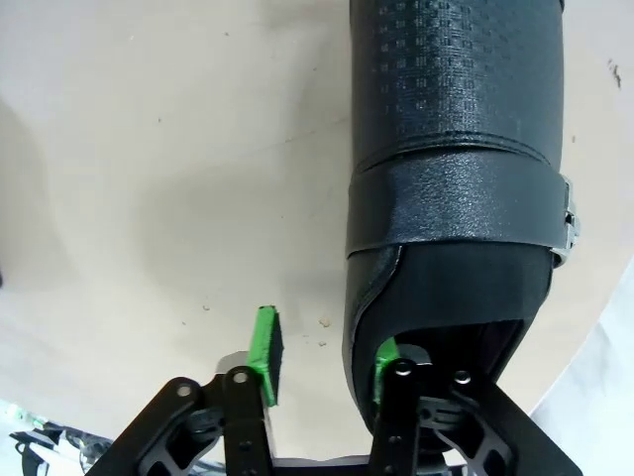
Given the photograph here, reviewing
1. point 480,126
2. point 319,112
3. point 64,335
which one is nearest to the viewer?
point 480,126

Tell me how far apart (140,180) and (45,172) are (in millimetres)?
71

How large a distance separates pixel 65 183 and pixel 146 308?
10.2cm

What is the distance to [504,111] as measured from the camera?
0.263 feet

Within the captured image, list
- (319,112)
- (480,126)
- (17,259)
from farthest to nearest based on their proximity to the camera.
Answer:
1. (17,259)
2. (319,112)
3. (480,126)

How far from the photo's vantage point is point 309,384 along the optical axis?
271 millimetres

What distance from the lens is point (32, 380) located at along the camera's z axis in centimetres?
32.8

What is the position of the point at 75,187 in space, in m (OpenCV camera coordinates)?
(-0.142, -0.035, 0.176)

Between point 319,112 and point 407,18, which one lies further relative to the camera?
point 319,112

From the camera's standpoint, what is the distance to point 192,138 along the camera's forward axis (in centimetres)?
16.0

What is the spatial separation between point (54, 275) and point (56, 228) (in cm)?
4.8

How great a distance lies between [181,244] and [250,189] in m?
0.06

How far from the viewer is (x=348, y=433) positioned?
12.67 inches

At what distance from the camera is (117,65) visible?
13.7 cm

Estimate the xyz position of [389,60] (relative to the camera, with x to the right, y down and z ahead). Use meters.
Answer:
(0.020, -0.051, 0.088)

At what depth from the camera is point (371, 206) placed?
95 mm

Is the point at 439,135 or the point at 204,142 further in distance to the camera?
the point at 204,142

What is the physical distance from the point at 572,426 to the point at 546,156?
5.656 ft

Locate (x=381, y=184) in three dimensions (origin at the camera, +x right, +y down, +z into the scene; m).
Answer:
(0.017, -0.016, 0.092)

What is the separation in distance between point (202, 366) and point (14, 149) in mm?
211

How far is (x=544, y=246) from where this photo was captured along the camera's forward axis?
80 millimetres

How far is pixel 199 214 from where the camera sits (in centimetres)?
18.4

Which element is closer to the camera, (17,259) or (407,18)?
(407,18)
